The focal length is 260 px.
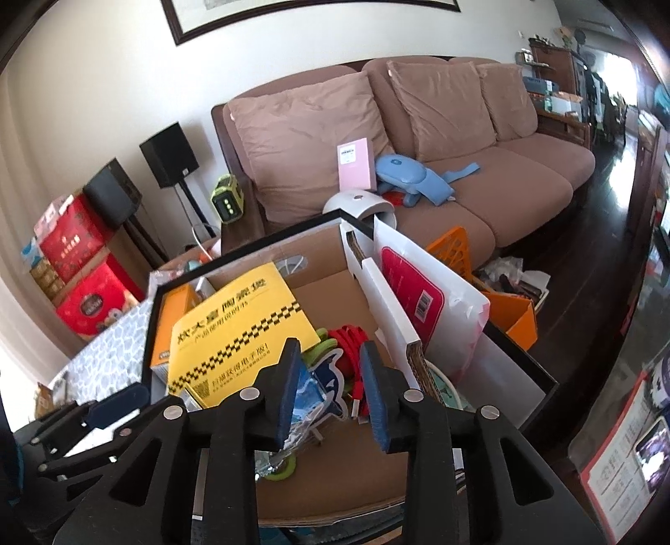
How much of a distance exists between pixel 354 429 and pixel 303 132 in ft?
2.802

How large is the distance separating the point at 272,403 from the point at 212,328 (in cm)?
13.4

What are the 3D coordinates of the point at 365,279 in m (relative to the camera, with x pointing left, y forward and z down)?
(-0.032, 0.217, 0.001)

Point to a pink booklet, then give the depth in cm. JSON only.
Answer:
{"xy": [356, 164], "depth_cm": 74.1}

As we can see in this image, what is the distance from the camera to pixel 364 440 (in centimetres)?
15.1

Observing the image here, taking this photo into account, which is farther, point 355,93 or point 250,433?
point 355,93

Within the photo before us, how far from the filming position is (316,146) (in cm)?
77.8

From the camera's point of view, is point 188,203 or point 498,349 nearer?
point 498,349

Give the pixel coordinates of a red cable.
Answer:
[351,340]

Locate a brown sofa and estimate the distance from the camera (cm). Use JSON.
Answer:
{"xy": [481, 176], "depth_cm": 75.9}

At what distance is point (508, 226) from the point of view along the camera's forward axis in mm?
626

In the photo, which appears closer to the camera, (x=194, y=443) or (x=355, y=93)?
(x=194, y=443)

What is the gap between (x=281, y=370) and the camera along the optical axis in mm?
93

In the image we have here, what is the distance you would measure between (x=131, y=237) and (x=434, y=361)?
1.134 meters

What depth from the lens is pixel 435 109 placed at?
2.834 feet

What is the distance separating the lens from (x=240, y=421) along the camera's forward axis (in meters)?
0.063

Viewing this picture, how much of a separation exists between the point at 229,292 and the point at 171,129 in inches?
34.91

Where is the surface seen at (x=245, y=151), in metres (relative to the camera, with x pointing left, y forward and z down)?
(0.290, 0.797, -0.447)

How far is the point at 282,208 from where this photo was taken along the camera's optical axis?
2.628 ft

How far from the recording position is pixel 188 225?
1047mm

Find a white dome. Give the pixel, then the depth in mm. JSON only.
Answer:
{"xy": [360, 206], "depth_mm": 606}
